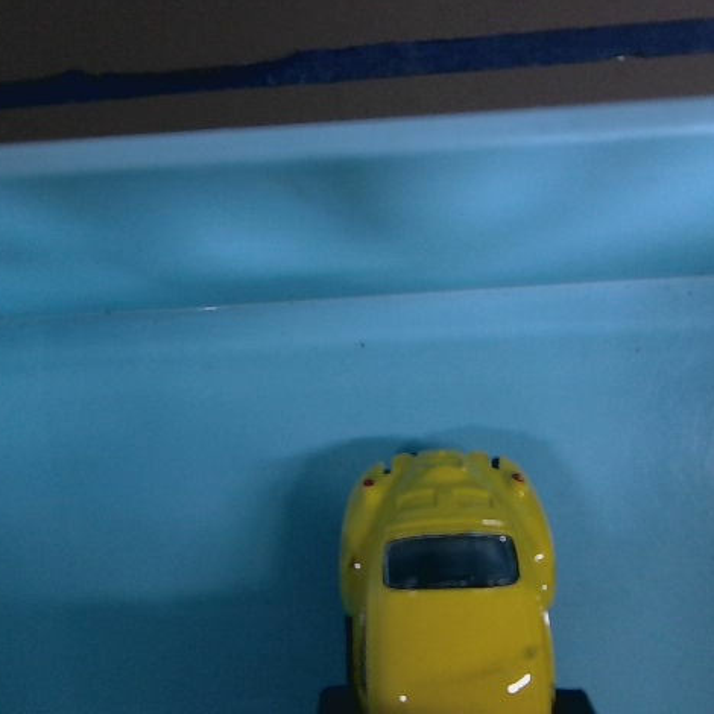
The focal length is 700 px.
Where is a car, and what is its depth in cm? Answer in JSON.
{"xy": [447, 600], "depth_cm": 12.6}
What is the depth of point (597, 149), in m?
0.091
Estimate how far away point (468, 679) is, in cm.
11.9
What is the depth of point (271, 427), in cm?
18.5
